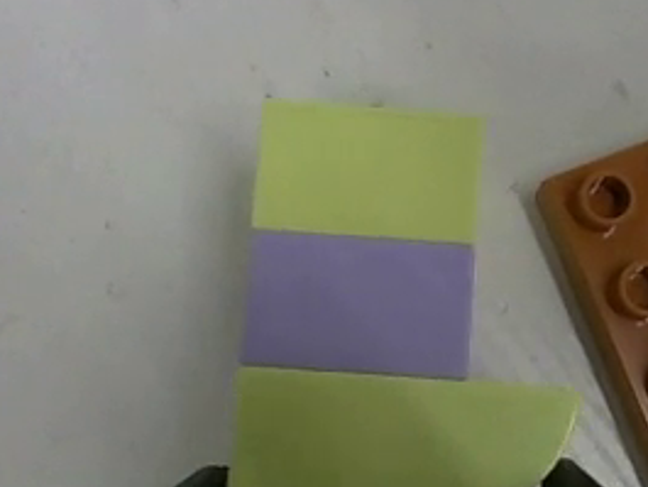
the surface at (289, 326) vs the surface at (226, 130), which is further away
A) the surface at (289, 326)
B) the surface at (226, 130)
B
the surface at (72, 360) vs the surface at (419, 429), which is further away
A) the surface at (419, 429)
B) the surface at (72, 360)
B
Checking: how far is the surface at (289, 326) from the surface at (111, 79)?
A) 4 cm
B) 13 cm
C) 7 cm
C
How far apart are the surface at (81, 133) and the surface at (419, 429) in real space, point to point?
A) 9 cm
B) 3 cm
C) 5 cm
A
